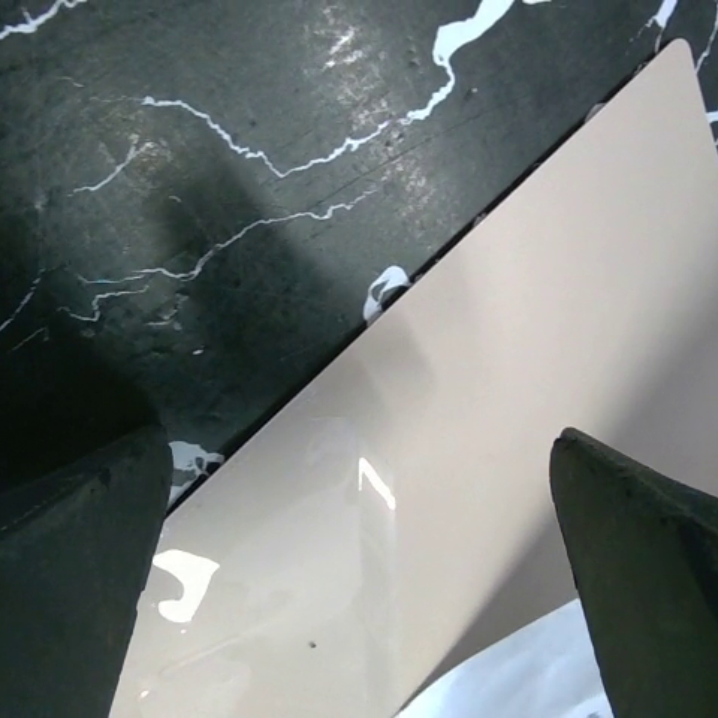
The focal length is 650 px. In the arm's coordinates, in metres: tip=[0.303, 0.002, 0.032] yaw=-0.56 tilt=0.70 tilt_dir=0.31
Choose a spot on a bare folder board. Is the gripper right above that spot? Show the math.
Bare folder board: at (358, 557)
Spot straight below the gripper: (318, 409)
Offset right in the image ≈ 0.011 m
Offset up in the image ≈ -0.050 m
Image right, in the arm's axes = (cos(yaw), sin(yaw)) = (cos(-0.56), sin(-0.56)) = (0.847, -0.531)
Image up, in the arm's axes = (-sin(yaw), cos(yaw)) = (0.531, 0.847)
Move = offset right * image right + offset up * image up = 0.011 * (0.847, -0.531) + (-0.050) * (0.531, 0.847) = (-0.017, -0.048) m
Goal = tip + move = (0.303, 0.002) + (-0.017, -0.048) = (0.286, -0.046) m
Length of the move = sqrt((-0.017)^2 + (-0.048)^2) = 0.051 m
Lined up (within 0.02 m)? 0.051 >= 0.02, so no
